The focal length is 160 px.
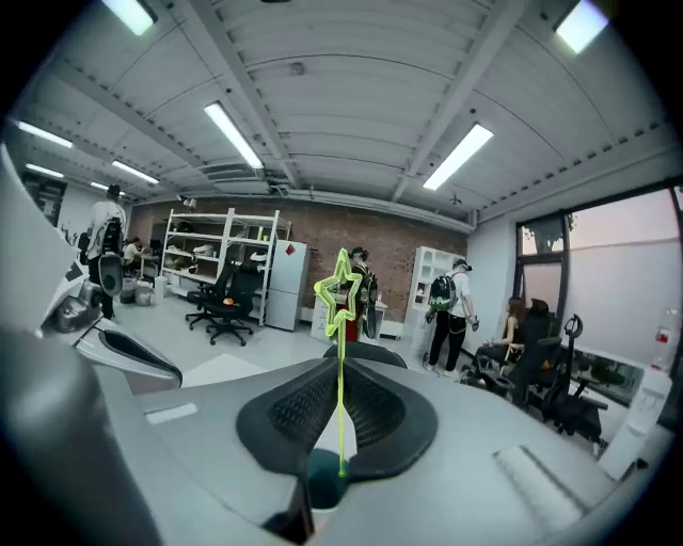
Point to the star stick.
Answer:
(340,368)

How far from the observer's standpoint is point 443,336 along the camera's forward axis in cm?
201.8

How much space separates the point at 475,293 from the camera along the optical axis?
2.626 m

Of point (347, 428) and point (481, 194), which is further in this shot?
point (481, 194)

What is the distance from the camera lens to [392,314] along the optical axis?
122.80 inches

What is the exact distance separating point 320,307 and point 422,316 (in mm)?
1676

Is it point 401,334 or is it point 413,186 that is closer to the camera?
point 413,186

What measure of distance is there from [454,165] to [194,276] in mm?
4499

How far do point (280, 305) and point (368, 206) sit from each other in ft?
7.826

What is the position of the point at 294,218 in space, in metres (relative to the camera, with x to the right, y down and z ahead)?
(-0.967, -1.268, 3.174)

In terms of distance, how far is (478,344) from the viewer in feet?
7.463

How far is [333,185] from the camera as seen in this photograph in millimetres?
3002

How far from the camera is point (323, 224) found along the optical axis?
124.28 inches

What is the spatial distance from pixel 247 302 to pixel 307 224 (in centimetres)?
190.9

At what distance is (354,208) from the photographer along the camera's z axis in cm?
313.0

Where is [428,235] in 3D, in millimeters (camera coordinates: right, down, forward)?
(1810, -914, 3058)

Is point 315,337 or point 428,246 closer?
point 315,337

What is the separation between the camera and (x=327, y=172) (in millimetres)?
2585
